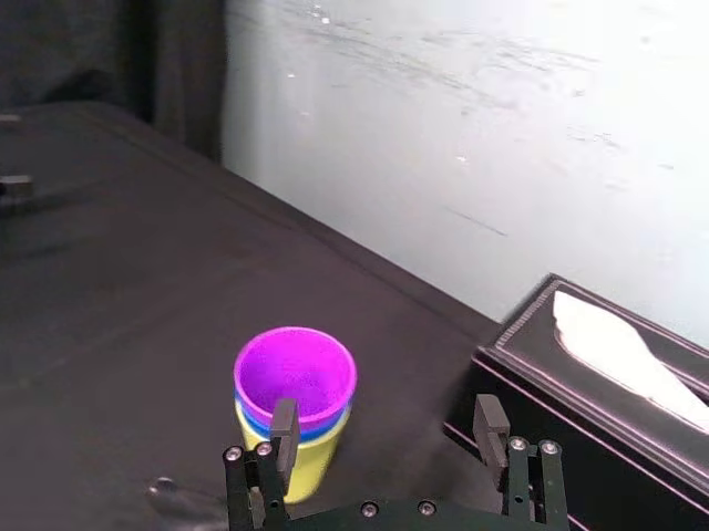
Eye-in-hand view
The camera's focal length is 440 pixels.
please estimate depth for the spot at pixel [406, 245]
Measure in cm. 81.9 cm, roughly.
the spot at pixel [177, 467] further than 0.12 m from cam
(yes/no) yes
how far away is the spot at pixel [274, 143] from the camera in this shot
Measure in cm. The camera is 96.1 cm from the spot at pixel [274, 143].
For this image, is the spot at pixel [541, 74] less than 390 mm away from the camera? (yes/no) no
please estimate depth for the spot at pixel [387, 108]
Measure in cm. 73.2 cm.
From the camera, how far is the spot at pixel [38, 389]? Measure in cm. It's 32.0 cm away.
